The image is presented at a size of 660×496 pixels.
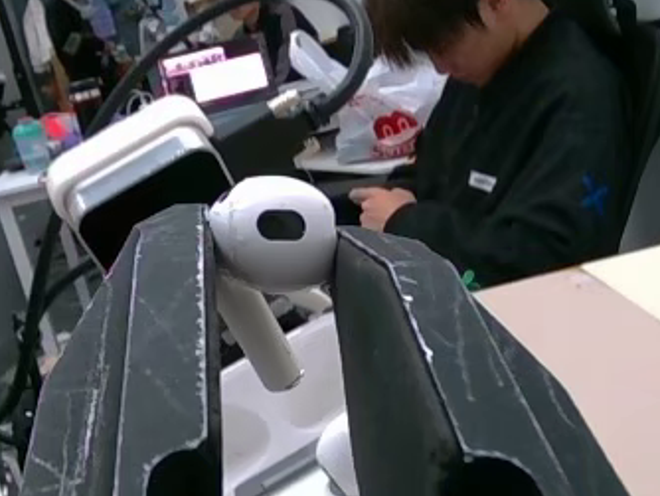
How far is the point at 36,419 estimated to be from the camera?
61 millimetres

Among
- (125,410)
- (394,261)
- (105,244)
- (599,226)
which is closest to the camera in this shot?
(125,410)

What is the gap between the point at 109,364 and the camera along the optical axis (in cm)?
6.4

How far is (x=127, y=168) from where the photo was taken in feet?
0.629

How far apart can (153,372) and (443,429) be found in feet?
0.077

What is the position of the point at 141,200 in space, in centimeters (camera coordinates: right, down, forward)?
(-4.7, -1.2, 19.3)

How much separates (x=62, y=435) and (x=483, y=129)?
1131mm

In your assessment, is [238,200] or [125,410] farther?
[238,200]

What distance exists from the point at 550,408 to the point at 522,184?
0.966 m

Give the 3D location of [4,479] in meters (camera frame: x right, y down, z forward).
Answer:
(-0.161, 0.115, 0.377)

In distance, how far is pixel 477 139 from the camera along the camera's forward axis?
1156 millimetres

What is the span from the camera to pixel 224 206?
0.102 metres

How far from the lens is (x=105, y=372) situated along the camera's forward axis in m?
0.063

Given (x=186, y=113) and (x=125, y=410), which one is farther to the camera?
(x=186, y=113)

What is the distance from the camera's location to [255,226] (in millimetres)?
99

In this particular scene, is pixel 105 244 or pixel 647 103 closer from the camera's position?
pixel 105 244

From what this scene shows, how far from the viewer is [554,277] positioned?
0.768 metres

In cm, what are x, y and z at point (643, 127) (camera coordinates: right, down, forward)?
(40.2, -15.8, 107.3)

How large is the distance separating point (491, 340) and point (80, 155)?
15.0 centimetres

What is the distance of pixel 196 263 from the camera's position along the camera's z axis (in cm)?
7.6

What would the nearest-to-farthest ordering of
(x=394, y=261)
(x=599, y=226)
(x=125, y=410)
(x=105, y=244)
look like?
1. (x=125, y=410)
2. (x=394, y=261)
3. (x=105, y=244)
4. (x=599, y=226)

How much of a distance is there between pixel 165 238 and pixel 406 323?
2.8cm
